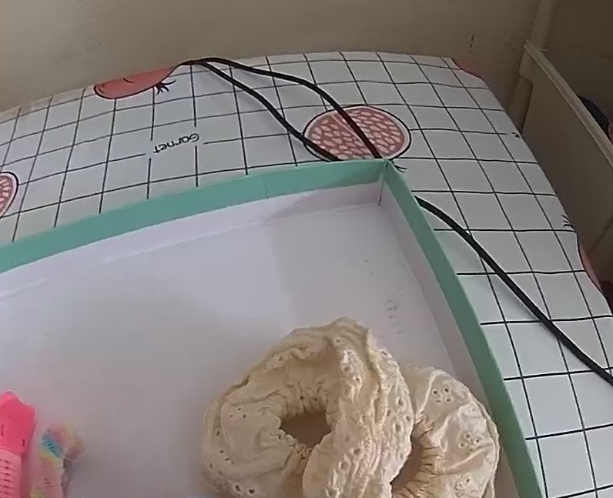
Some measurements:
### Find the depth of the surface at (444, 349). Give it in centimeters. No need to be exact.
The surface at (444, 349) sits about 21 centimeters away.

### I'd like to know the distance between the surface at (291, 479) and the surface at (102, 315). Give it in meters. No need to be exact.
~0.13 meters

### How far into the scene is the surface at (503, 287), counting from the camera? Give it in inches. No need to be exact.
9 inches.

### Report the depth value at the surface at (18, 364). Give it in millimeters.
It's roughly 197 millimeters from the lens.

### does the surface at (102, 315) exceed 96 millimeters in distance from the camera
Yes

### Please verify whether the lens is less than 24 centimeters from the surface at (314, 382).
Yes

